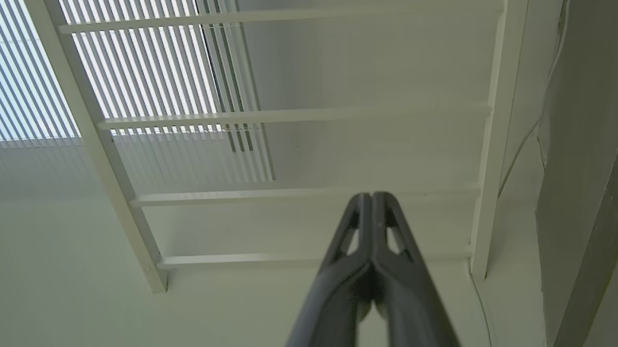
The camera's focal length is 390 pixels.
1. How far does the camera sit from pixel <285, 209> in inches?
The photo places pixel <285, 209> at a depth of 42.0 in.
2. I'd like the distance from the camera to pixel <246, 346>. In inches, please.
Along the camera's viewing axis, pixel <246, 346> is 39.7 in out.
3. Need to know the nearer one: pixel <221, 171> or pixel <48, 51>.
For pixel <221, 171> versus pixel <48, 51>, closer to the camera is pixel <48, 51>.
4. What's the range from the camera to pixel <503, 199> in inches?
In this image, the depth of pixel <503, 199> is roughly 38.1 in.
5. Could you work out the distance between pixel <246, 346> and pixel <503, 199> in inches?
A string stretched from pixel <246, 346> to pixel <503, 199> would measure 30.0 in.
